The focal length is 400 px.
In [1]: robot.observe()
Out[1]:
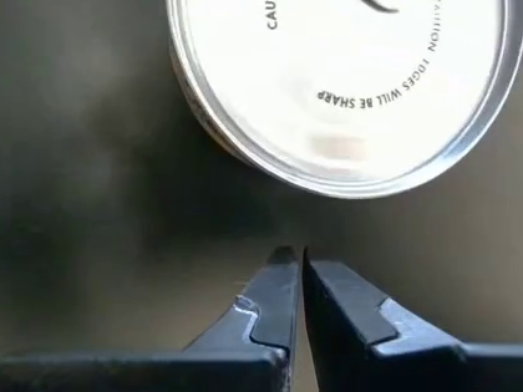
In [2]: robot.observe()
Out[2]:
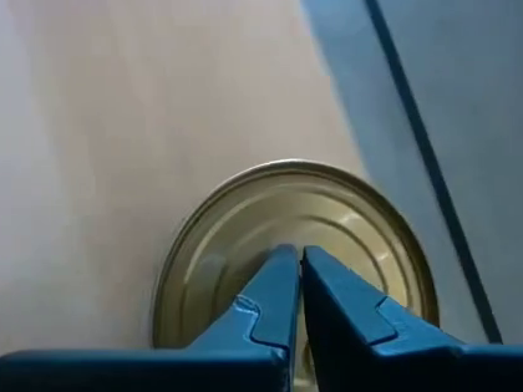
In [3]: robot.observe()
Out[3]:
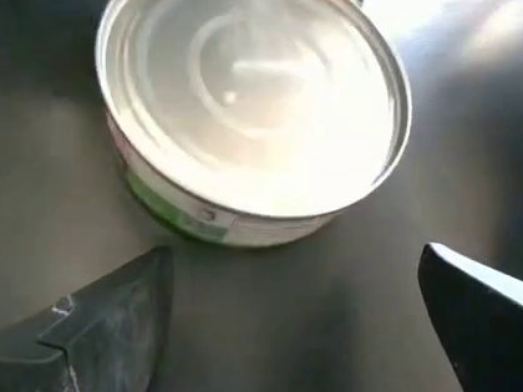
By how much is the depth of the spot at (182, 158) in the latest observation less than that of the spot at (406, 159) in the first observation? 26 millimeters.
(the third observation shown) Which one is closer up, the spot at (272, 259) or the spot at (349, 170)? The spot at (349, 170).
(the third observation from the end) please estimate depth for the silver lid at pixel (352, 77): Approximately 103 millimeters.
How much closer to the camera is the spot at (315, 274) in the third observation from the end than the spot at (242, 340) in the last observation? 23 millimeters.
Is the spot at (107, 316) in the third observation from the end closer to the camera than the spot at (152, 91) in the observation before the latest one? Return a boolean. True
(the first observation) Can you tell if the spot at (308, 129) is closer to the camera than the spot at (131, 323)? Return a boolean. True
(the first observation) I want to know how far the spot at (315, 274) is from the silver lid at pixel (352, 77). Approximately 51 millimeters.
